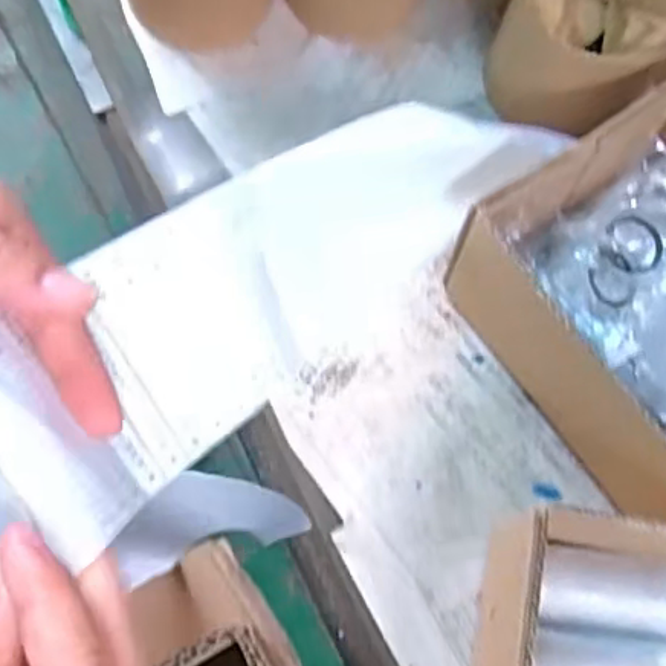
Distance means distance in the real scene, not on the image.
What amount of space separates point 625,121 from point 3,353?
305mm

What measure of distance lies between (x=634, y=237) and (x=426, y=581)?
0.203 m

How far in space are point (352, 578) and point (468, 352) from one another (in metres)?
0.138

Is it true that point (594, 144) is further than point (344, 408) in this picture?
No

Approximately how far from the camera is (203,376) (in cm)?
32.4

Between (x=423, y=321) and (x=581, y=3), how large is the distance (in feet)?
0.642

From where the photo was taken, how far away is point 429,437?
0.453m

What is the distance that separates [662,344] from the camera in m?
0.421

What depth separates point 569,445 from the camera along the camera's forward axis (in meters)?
0.448

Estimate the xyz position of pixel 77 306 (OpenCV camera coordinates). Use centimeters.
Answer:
(-7.6, -0.8, 24.9)

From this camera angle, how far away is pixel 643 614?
40.2 centimetres

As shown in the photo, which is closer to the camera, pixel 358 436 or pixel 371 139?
pixel 371 139

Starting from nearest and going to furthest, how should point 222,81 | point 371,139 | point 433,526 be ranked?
point 371,139, point 433,526, point 222,81

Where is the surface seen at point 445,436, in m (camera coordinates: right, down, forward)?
(0.059, 0.056, 0.453)

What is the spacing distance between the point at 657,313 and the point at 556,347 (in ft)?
0.164

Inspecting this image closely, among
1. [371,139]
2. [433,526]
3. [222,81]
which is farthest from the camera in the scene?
[222,81]

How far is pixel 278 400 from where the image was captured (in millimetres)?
448

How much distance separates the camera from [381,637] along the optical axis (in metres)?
0.421

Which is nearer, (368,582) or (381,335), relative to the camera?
(368,582)

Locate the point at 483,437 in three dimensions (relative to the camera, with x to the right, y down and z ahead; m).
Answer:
(0.080, 0.056, 0.453)

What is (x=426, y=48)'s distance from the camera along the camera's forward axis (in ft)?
1.742

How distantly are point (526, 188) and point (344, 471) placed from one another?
0.550 feet

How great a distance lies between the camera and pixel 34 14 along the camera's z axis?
139.3 cm
